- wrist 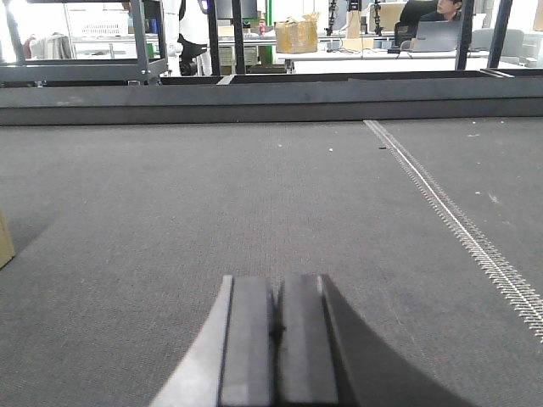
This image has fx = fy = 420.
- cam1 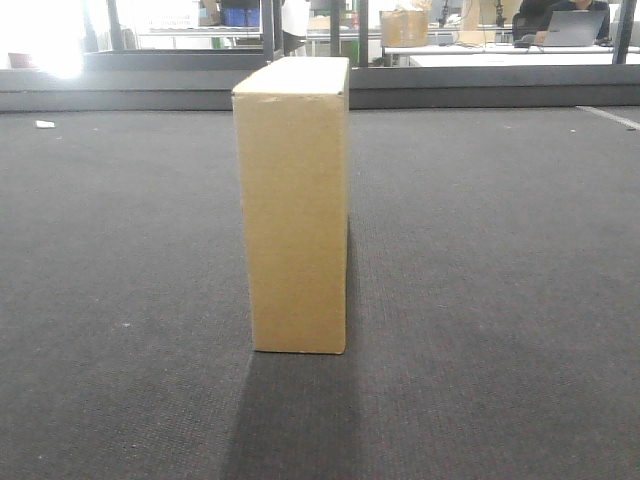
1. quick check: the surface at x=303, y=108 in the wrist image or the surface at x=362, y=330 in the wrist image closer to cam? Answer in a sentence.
Between the surface at x=303, y=108 in the wrist image and the surface at x=362, y=330 in the wrist image, the lens is nearest to the surface at x=362, y=330 in the wrist image.
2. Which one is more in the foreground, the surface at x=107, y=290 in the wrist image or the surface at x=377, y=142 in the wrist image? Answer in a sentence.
In the depth comparison of the surface at x=107, y=290 in the wrist image and the surface at x=377, y=142 in the wrist image, the closer one is the surface at x=107, y=290 in the wrist image.
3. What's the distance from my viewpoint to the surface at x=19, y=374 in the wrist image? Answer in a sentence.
Seen from the camera, the surface at x=19, y=374 in the wrist image lies at a depth of 0.292 m.
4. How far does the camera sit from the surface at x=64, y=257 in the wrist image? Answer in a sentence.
By my estimate, the surface at x=64, y=257 in the wrist image is 0.436 m from the camera.
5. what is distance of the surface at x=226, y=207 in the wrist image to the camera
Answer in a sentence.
Along the camera's viewing axis, the surface at x=226, y=207 in the wrist image is 0.534 m out.
